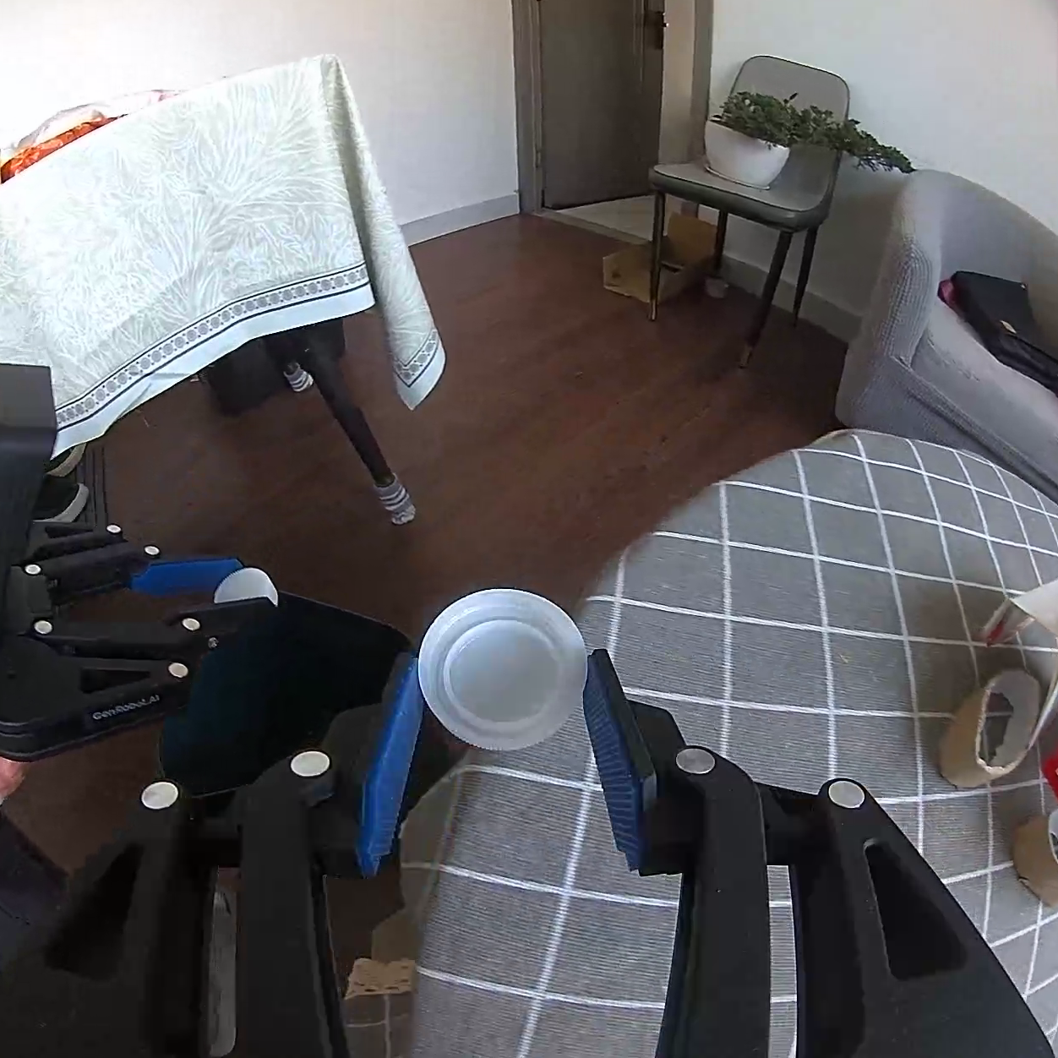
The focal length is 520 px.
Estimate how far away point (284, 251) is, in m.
0.425
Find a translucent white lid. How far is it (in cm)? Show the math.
Pixel: (501, 668)
Endpoints: (501, 589), (501, 750)
Span in pixels = 750 - 589 = 161 px
Real span ~ 4.0 cm
Depth = focal length * real span / span in pixels = 520 * 4.0 / 161 = 12.9 cm
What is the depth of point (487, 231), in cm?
186.0
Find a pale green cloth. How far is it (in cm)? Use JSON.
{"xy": [123, 238], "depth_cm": 31.5}
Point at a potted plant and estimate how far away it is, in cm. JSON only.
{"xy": [749, 149], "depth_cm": 88.0}
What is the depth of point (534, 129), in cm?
172.3
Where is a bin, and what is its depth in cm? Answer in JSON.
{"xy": [284, 686], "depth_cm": 55.7}
